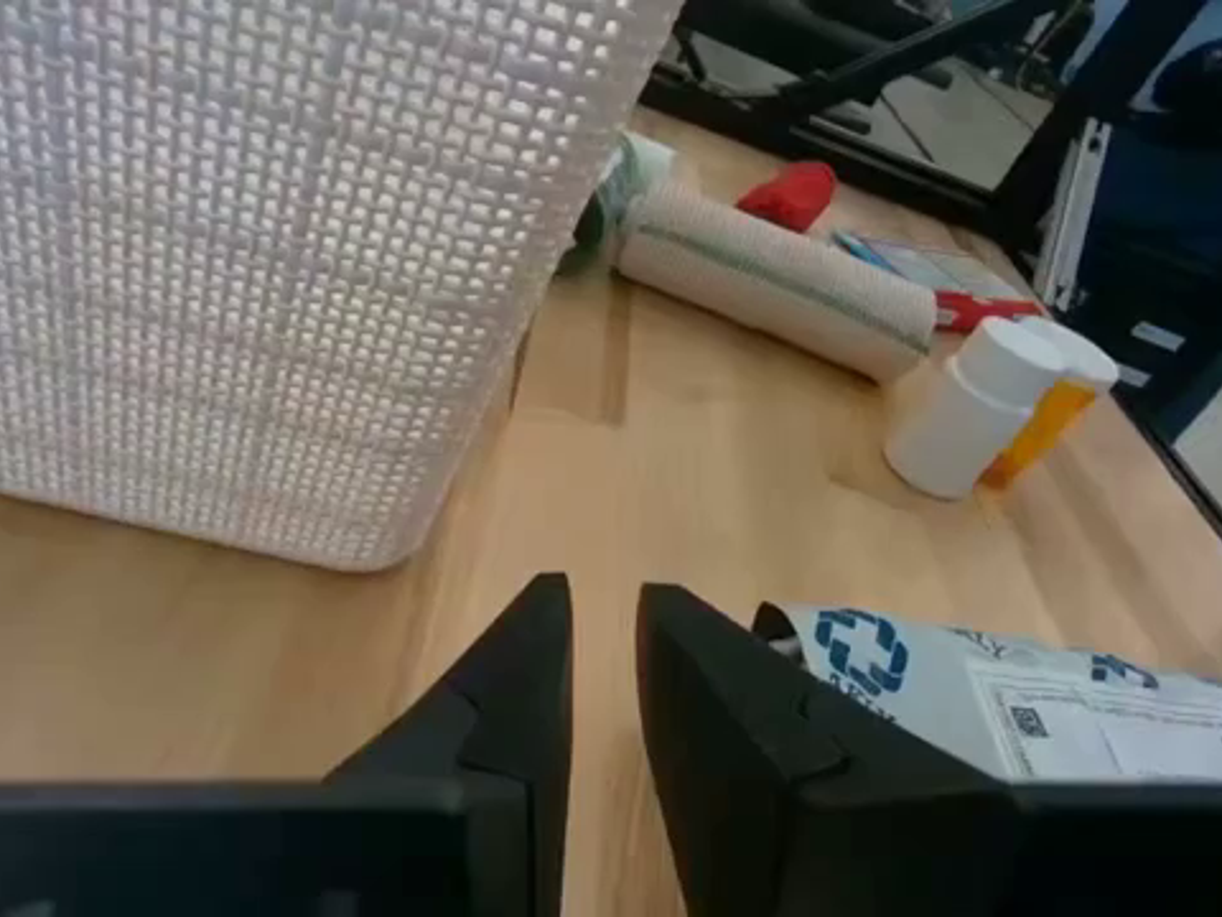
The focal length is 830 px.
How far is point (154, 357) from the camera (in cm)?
16.8
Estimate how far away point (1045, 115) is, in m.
0.661
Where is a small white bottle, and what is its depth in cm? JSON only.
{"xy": [950, 434], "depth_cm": 32.8}
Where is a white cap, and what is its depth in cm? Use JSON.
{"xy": [1009, 360], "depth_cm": 31.0}
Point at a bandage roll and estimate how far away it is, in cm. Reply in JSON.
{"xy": [754, 271], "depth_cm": 38.3}
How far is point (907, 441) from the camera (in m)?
0.332
